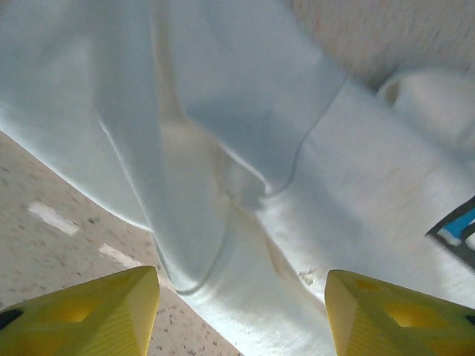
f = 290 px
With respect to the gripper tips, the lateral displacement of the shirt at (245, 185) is 0.2 centimetres right.
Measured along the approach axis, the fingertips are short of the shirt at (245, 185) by 9.1 centimetres.
